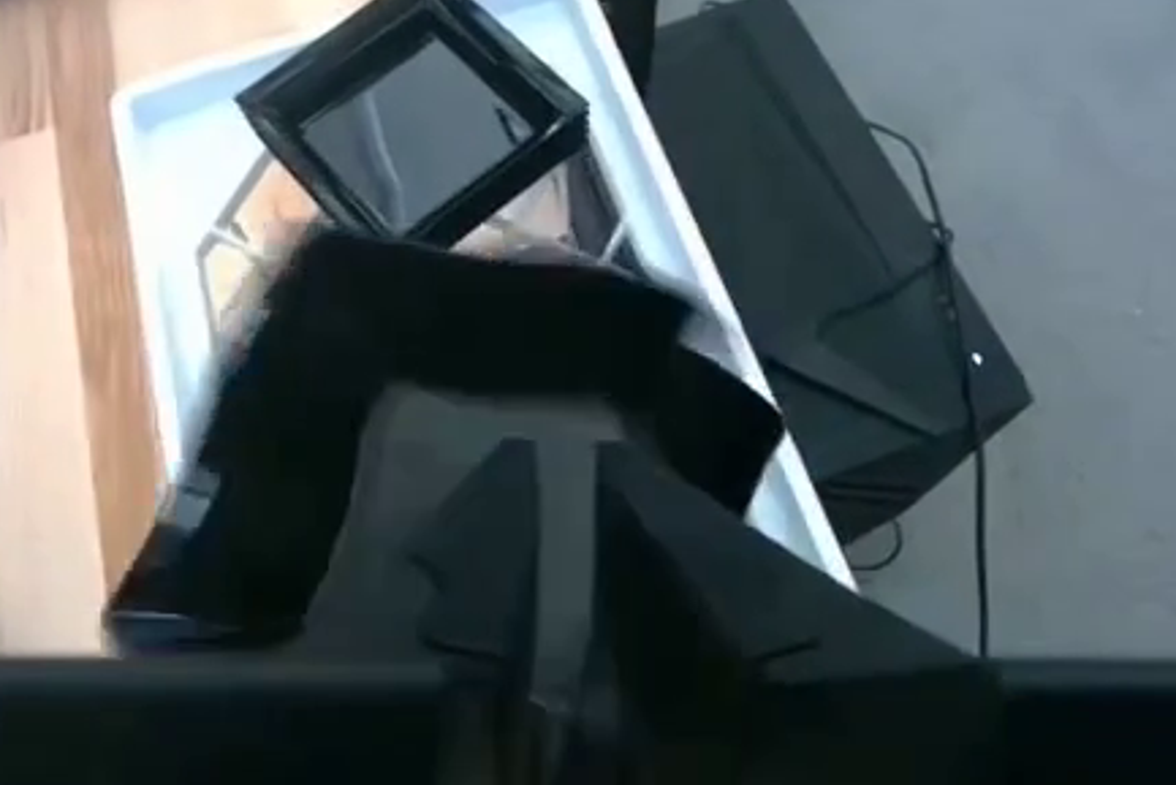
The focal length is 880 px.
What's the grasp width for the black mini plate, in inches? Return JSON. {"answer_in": 2.6}
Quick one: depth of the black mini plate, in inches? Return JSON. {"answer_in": 8.8}
